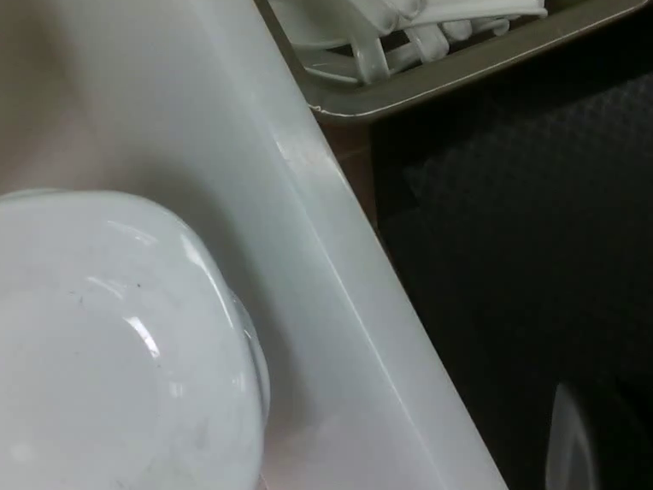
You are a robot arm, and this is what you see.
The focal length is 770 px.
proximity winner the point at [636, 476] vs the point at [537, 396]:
The point at [636, 476].
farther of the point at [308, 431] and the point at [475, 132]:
The point at [475, 132].
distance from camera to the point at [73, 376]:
10.3 in.
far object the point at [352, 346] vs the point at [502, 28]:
The point at [502, 28].
